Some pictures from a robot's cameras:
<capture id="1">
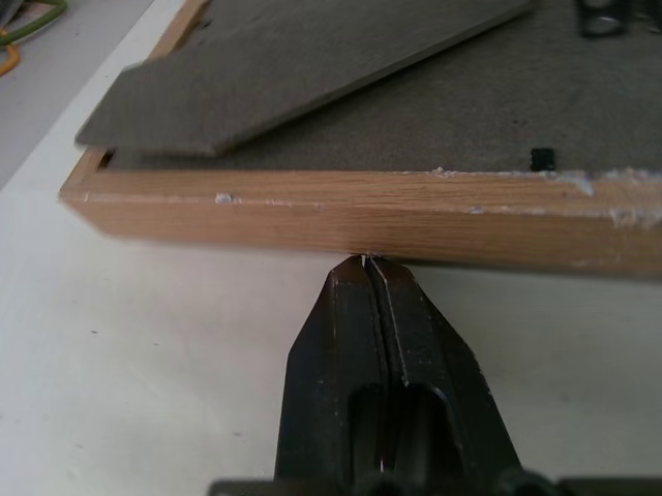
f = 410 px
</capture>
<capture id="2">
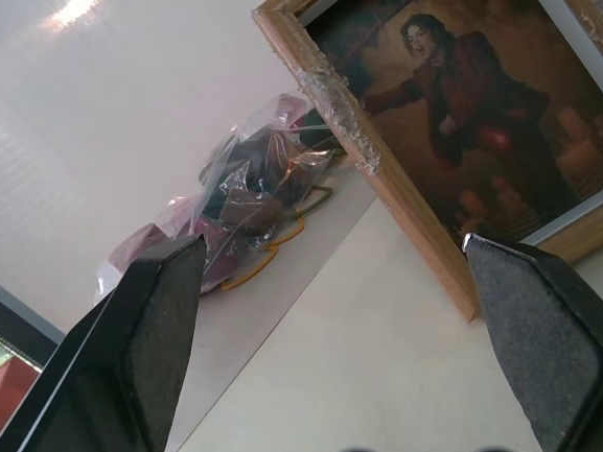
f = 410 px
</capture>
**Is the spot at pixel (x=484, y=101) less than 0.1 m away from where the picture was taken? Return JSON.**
{"answer": false}

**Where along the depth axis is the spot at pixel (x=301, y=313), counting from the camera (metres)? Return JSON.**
{"answer_m": 0.274}

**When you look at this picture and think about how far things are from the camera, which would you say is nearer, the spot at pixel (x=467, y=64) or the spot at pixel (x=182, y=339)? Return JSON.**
{"answer": "spot at pixel (x=182, y=339)"}

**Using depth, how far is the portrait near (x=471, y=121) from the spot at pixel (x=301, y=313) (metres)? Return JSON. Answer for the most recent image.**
{"answer_m": 0.160}

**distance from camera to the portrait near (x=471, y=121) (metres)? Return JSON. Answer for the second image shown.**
{"answer_m": 0.178}

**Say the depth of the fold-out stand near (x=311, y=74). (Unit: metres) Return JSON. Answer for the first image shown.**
{"answer_m": 0.105}

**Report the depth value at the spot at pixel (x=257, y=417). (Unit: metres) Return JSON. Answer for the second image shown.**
{"answer_m": 0.220}

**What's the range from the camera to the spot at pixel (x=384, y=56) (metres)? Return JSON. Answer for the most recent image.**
{"answer_m": 0.181}

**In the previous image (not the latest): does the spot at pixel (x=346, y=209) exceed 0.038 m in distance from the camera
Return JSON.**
{"answer": true}

